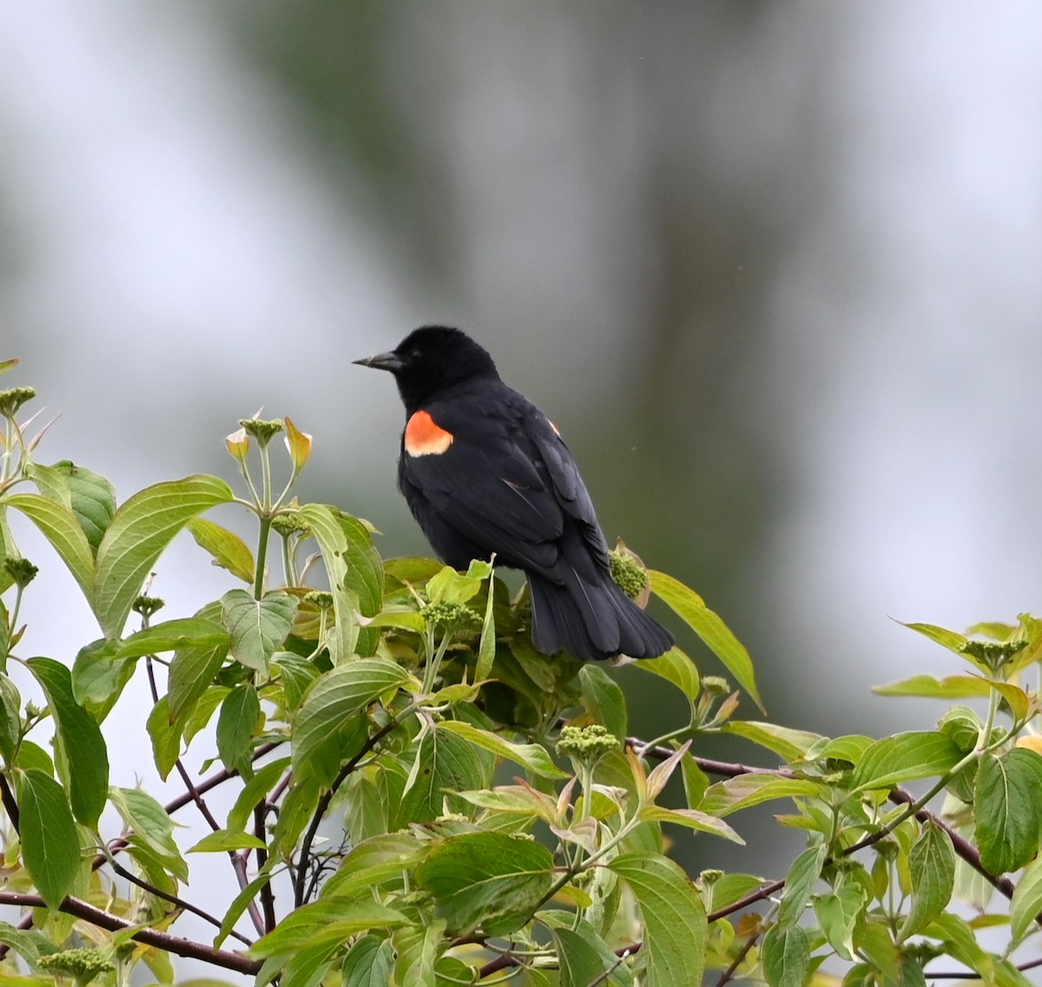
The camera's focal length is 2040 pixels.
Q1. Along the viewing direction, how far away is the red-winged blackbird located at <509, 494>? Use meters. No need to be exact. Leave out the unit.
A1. 0.94

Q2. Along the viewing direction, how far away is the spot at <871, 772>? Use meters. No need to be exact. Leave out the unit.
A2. 0.57

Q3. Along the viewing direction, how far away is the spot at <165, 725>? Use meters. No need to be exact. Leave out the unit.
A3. 0.59

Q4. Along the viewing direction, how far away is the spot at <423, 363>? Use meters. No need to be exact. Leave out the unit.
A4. 1.17

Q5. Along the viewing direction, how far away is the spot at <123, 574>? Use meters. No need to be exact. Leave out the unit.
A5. 0.57

